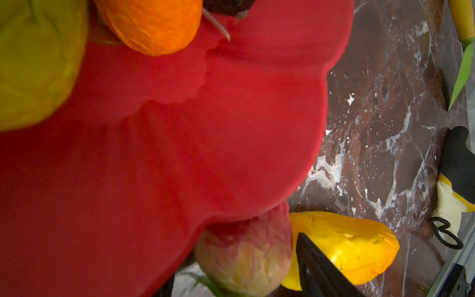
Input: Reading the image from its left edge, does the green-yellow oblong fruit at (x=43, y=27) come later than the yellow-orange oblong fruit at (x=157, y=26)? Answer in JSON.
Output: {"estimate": "no"}
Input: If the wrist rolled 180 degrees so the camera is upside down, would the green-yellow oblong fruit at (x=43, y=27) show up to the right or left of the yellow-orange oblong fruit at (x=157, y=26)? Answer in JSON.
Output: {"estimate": "right"}
